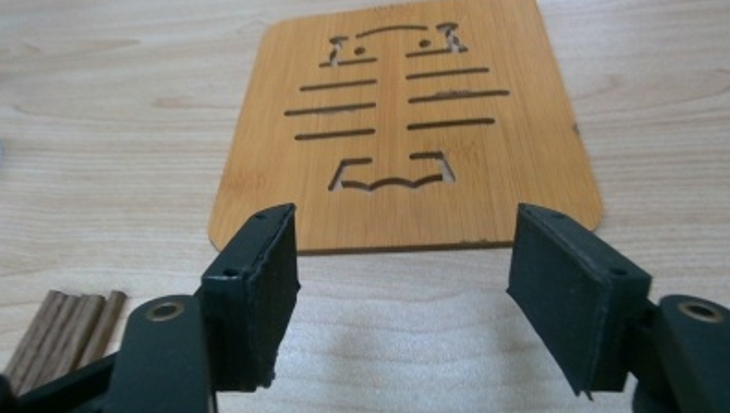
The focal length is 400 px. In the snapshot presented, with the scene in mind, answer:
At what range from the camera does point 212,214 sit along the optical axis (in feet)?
0.523

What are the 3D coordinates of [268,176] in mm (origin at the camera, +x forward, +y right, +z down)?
(165, -39, -12)

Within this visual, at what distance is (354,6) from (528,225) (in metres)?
0.180

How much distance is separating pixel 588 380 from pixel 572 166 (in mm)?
93

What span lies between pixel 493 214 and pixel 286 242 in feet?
0.257

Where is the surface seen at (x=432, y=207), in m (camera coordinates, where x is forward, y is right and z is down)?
(0.144, 0.024, 0.000)

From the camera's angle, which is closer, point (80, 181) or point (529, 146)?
point (529, 146)

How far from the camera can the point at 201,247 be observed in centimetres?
15.3

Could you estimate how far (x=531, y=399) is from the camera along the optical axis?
0.108 metres

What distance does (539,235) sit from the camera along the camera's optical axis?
0.085m

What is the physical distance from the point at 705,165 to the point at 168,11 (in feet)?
0.947

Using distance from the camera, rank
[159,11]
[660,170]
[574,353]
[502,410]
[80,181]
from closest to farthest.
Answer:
1. [574,353]
2. [502,410]
3. [660,170]
4. [80,181]
5. [159,11]

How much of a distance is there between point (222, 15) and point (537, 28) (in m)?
0.177

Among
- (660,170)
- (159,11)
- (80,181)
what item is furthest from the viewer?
(159,11)

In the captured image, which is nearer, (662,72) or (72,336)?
(72,336)

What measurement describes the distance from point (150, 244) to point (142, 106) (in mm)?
87

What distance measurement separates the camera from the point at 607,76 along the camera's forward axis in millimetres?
164

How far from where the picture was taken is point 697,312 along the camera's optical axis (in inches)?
2.44

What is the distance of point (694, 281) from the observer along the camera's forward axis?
4.58 inches

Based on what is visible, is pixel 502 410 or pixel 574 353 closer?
pixel 574 353

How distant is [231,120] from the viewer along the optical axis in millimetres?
188

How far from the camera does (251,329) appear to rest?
0.069m

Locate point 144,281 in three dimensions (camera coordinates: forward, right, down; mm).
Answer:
(149, -82, 28)
